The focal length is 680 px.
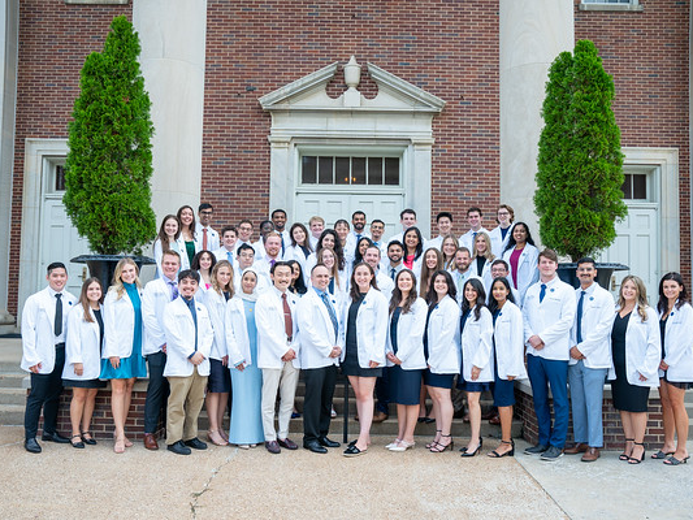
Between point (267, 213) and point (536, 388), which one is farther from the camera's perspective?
point (267, 213)

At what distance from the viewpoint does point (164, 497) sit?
491 cm

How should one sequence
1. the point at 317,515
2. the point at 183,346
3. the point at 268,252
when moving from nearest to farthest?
the point at 317,515 → the point at 183,346 → the point at 268,252

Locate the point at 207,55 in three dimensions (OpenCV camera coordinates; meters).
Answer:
(-2.45, -3.60, 11.90)

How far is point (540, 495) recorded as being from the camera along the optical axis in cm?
511

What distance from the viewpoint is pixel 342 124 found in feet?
38.4

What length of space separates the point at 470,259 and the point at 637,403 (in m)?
2.29

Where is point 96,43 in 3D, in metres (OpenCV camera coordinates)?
(-4.46, -3.86, 12.06)

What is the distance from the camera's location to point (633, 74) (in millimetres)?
12097

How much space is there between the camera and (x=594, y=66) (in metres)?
7.82

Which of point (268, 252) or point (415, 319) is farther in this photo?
point (268, 252)

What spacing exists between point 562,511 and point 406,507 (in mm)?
1095

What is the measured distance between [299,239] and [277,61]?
4785 millimetres

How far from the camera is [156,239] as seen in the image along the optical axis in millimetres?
7919

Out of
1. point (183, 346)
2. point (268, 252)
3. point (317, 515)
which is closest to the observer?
point (317, 515)

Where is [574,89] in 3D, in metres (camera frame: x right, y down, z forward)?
(2.67, -2.01, 7.97)

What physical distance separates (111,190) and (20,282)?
17.5 feet

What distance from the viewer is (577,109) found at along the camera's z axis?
785 centimetres

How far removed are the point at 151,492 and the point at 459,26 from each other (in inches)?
385

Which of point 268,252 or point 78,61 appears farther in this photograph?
point 78,61

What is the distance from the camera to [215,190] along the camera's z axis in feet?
38.3

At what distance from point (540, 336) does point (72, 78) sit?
9673 mm

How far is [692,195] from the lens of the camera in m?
12.0
